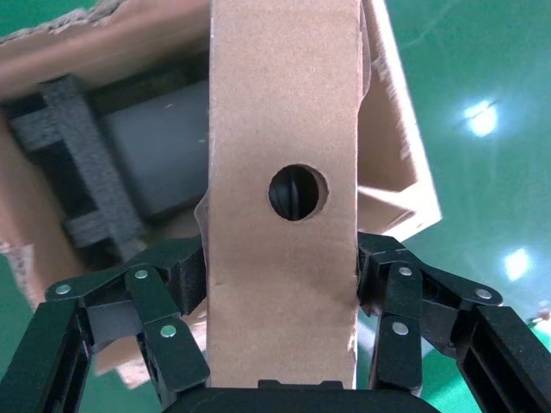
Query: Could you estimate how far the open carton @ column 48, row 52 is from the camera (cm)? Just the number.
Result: 34.4
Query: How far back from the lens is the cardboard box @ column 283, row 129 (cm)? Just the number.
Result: 12.1
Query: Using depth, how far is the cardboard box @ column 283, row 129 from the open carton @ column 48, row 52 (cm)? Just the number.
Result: 33.4
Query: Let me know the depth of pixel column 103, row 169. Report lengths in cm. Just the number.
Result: 46.1
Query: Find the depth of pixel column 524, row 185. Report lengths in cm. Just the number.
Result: 78.1
